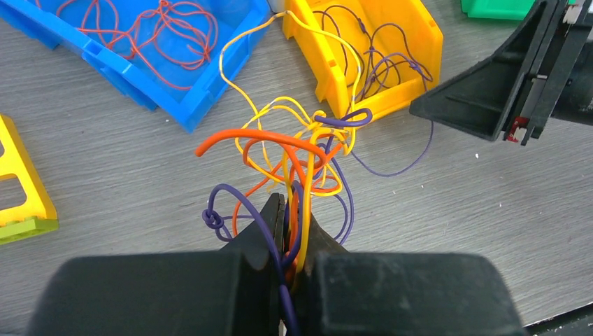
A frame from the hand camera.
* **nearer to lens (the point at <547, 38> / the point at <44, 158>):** The point at <547, 38>
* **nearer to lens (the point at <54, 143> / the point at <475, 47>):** The point at <54, 143>
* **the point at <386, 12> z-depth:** 14 inches
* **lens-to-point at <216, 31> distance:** 14 inches
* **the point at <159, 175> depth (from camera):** 13 inches
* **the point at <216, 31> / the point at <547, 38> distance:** 12 inches
